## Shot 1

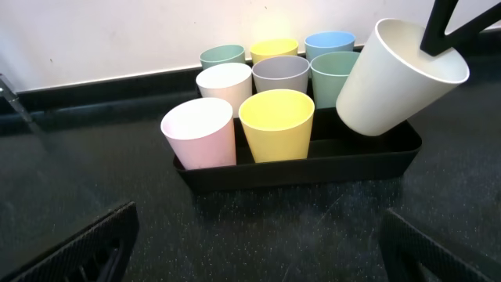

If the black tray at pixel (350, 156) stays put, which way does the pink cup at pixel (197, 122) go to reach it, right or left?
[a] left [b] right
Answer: b
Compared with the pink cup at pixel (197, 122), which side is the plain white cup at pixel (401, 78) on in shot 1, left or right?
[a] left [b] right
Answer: b
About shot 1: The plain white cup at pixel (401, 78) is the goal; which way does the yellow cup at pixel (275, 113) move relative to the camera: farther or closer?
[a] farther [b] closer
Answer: b
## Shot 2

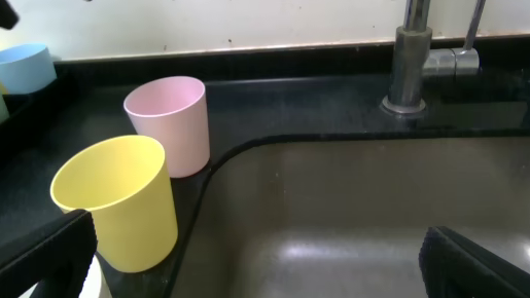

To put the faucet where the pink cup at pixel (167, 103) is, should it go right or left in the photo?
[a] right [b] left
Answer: b
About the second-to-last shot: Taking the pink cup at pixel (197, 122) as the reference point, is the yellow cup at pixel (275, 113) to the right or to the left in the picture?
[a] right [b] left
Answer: a
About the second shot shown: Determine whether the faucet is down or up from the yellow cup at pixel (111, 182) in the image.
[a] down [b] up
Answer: b
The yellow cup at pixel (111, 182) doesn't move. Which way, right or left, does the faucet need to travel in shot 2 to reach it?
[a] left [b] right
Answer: a
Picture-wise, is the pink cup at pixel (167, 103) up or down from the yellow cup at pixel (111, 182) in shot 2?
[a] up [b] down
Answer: a
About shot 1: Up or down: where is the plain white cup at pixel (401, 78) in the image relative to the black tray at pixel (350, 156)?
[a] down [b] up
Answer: b
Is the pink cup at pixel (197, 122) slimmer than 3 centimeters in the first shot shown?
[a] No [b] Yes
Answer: a
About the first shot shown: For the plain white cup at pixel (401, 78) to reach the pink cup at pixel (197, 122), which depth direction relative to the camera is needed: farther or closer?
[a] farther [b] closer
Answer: a
